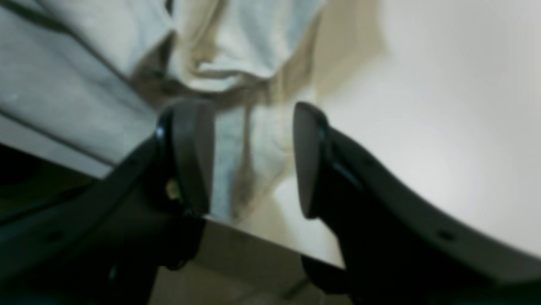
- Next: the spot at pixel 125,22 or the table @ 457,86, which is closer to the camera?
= spot at pixel 125,22
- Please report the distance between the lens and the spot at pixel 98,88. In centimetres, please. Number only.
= 15.7
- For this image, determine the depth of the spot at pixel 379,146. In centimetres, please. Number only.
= 16.2
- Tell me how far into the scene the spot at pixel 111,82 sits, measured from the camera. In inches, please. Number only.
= 6.1
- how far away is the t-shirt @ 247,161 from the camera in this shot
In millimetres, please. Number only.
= 150
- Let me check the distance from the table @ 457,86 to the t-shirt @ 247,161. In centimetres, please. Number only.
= 12.4
